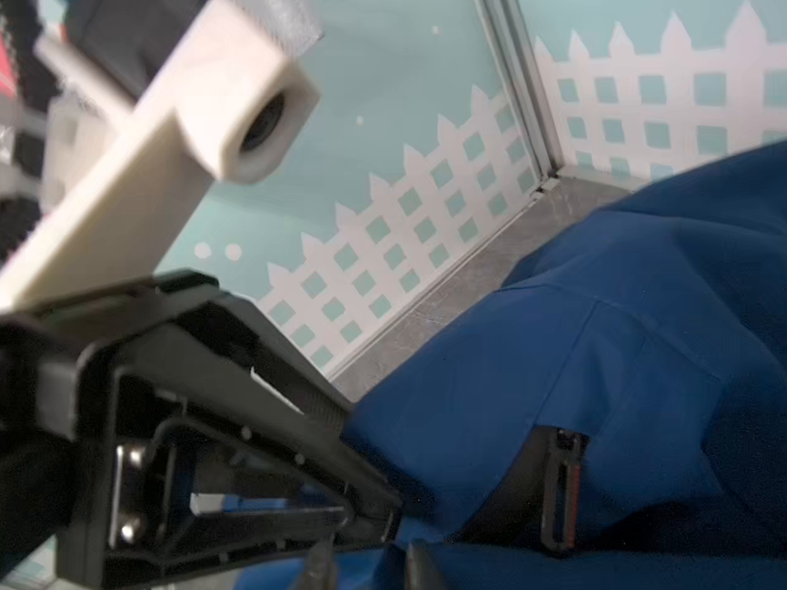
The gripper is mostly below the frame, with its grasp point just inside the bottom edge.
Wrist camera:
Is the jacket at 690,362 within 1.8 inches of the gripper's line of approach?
No
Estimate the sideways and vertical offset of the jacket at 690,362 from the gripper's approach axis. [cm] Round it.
Right by 9 centimetres, up by 3 centimetres
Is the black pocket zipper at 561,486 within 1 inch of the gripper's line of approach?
No
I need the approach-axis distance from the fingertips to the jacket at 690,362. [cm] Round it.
4 centimetres
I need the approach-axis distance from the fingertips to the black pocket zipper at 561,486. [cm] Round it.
3 centimetres
